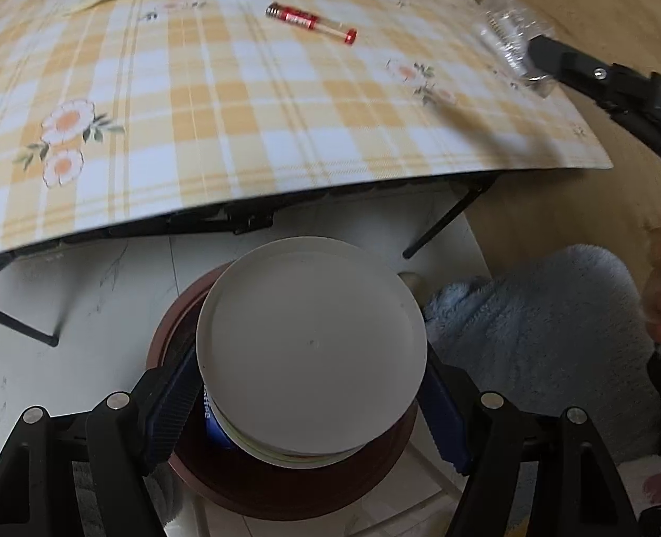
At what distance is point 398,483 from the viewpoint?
1.886 ft

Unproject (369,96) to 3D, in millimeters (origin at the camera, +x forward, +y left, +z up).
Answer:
(212, -31, 125)

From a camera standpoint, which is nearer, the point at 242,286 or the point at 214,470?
the point at 242,286

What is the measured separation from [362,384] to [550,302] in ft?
0.960

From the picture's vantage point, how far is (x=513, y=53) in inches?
4.50

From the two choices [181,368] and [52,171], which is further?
[52,171]

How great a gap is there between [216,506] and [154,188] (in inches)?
23.45

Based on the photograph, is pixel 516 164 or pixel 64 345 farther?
pixel 64 345

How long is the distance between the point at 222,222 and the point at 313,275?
25.9cm

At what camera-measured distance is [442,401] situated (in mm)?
81

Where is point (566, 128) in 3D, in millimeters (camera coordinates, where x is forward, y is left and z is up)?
(355, -360, 199)

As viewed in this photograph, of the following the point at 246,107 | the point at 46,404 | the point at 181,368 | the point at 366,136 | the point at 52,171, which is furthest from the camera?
the point at 46,404

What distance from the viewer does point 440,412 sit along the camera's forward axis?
8.1 centimetres

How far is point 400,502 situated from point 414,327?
0.684m

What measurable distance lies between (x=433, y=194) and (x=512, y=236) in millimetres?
259

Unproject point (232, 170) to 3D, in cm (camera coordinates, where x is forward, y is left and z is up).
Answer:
(15.5, 5.0, 5.0)

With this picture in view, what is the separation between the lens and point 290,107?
0.605 feet

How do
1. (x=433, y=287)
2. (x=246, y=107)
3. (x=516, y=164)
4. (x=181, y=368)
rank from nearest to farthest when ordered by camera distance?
(x=181, y=368) < (x=246, y=107) < (x=516, y=164) < (x=433, y=287)

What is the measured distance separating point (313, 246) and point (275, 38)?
204mm

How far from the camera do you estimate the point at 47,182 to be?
11.8 cm

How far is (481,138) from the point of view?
241mm

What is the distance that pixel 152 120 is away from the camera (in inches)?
5.95

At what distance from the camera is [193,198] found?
0.143m
